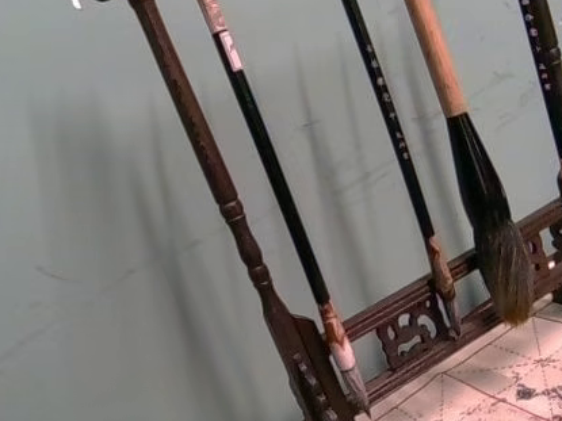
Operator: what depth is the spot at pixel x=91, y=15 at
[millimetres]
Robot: 424 millimetres
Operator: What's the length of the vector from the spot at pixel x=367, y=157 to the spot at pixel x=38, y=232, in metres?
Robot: 0.30 metres
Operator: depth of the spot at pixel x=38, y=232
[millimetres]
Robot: 416 millimetres
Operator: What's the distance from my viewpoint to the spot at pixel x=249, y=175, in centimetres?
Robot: 44 centimetres
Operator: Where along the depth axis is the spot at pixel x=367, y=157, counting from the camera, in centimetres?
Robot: 51 centimetres
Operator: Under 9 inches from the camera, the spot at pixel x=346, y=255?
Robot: no
